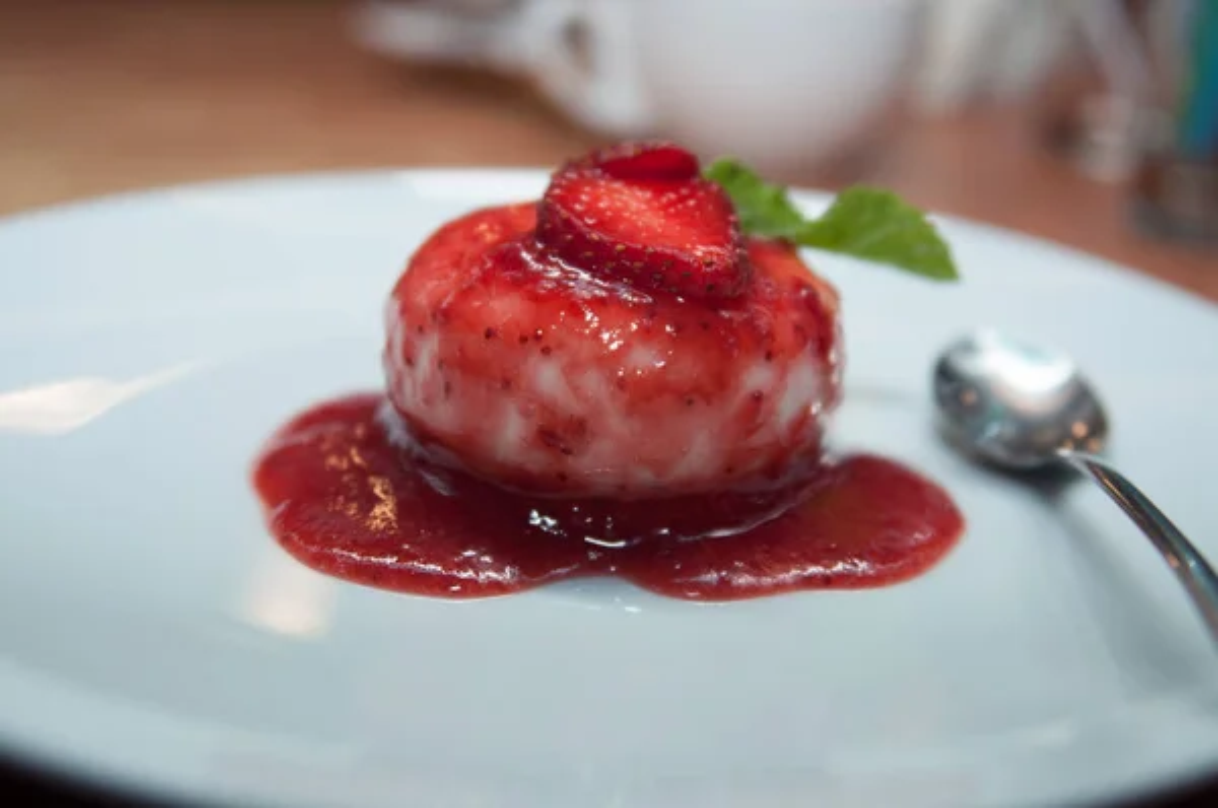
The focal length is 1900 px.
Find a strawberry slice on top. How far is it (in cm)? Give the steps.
Location: (646, 222)
Endpoints: (547, 189), (748, 258)
Size in the image = √((748 - 547)² + (258 - 189)²) = 213 px
True size ≈ 3.2 cm
Distance = focal length · true size / size in the image = 1900 · 3.2 / 213 = 28.5 cm
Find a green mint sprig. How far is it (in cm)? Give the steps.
Location: (839, 224)
Endpoints: (705, 175), (955, 262)
Size in the image = √((955 - 705)² + (262 - 175)²) = 265 px
True size ≈ 4.3 cm
Distance = focal length · true size / size in the image = 1900 · 4.3 / 265 = 30.8 cm
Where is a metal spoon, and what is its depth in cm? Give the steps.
Location: (1052, 429)
Endpoints: (946, 348), (1214, 583)
Size in the image = √((1214 - 946)² + (583 - 348)²) = 356 px
True size ≈ 5.9 cm
Distance = focal length · true size / size in the image = 1900 · 5.9 / 356 = 31.5 cm
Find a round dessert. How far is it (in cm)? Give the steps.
Location: (616, 340)
Endpoints: (388, 331), (839, 348)
Size in the image = √((839 - 388)² + (348 - 331)²) = 451 px
True size ≈ 6.7 cm
Distance = focal length · true size / size in the image = 1900 · 6.7 / 451 = 28.2 cm
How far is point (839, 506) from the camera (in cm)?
29.3
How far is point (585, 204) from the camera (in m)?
0.287
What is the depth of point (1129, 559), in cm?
27.4
